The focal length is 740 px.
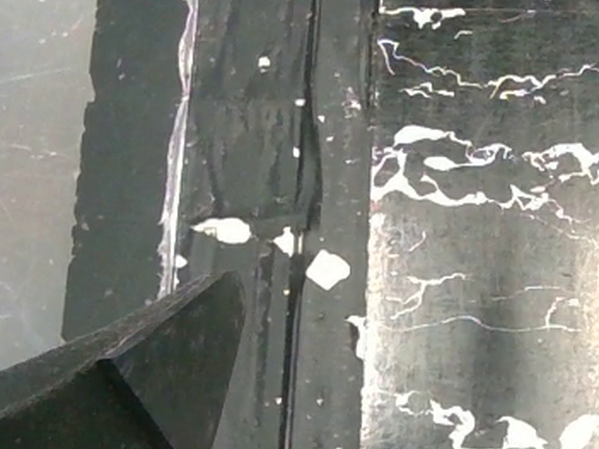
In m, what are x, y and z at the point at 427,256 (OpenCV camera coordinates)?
(0.065, 0.016, 0.370)

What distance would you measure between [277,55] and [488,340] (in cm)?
18.7

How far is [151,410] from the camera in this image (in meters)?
0.11

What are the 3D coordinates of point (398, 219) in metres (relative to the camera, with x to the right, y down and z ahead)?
(0.051, -0.003, 0.375)

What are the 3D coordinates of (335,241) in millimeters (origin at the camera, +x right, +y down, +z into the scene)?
(20, 9, 389)

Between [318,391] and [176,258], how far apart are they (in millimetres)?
101

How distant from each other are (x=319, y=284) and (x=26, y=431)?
308mm

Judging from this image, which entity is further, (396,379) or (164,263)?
(164,263)

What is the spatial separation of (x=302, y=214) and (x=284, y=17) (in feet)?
0.35

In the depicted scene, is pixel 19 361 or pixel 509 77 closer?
pixel 509 77

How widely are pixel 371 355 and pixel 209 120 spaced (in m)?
0.15

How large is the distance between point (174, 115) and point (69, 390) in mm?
329

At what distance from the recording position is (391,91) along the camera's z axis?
382 millimetres

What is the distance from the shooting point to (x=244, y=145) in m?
0.40

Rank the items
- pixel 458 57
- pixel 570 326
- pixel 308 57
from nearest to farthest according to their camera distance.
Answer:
pixel 570 326, pixel 458 57, pixel 308 57

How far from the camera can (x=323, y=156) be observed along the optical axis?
395 mm

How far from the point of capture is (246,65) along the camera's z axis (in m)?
0.41

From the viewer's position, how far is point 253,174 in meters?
0.40

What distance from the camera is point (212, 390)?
0.457 feet

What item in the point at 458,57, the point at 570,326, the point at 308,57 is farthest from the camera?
the point at 308,57

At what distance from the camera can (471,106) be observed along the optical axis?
370 mm

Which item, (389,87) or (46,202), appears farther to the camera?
(46,202)

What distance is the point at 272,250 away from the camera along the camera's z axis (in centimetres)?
39.6
